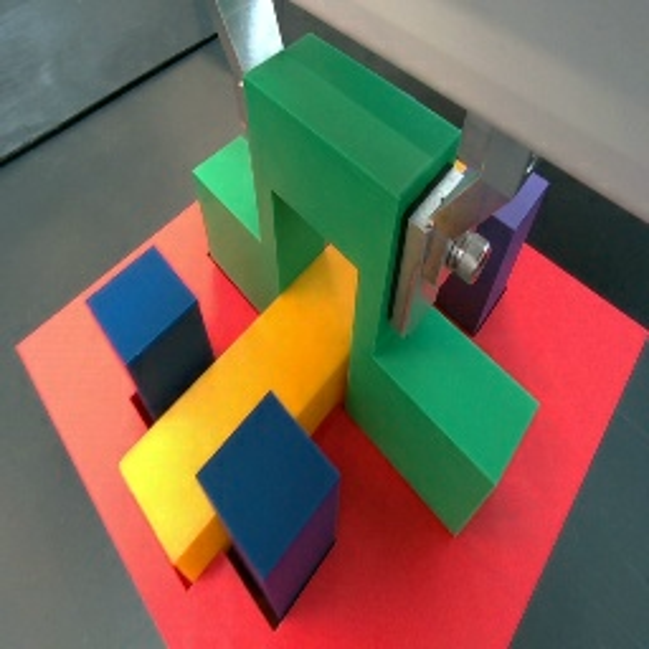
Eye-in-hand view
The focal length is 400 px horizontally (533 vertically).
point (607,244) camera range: 0.260 m.
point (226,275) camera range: 0.216 m.
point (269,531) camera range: 0.106 m.
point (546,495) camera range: 0.163 m.
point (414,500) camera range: 0.164 m.
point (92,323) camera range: 0.206 m.
